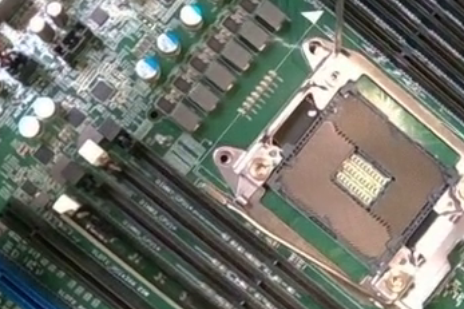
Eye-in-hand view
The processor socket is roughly 0.06 meters across.
